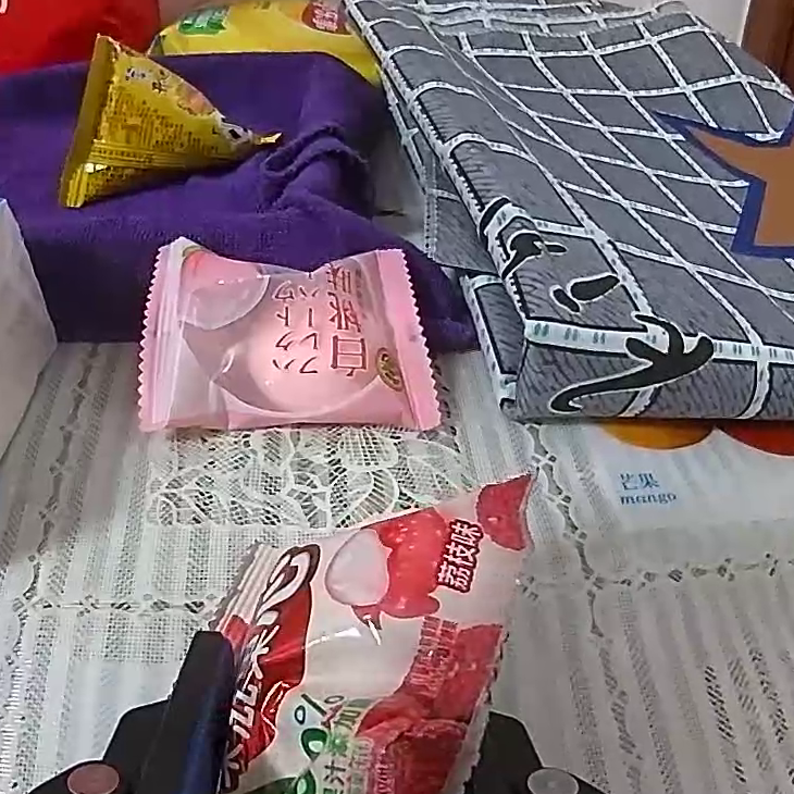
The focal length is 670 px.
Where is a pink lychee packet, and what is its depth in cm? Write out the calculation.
Position in the image: (245, 343)
Edge pixels: (143, 335), (421, 332)
Size in the image = √((421 − 143)² + (335 − 332)²) = 278 px
Real size ≈ 6.9 cm
Depth = focal length × real size ÷ size in the image = 670 × 6.9 ÷ 278 = 16.6 cm
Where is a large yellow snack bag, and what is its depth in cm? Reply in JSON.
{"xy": [287, 24], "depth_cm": 31.8}
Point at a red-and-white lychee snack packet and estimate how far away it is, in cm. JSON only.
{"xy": [366, 637], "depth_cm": 8.7}
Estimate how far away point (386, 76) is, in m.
0.23
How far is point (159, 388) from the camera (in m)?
0.15
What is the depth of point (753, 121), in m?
0.26
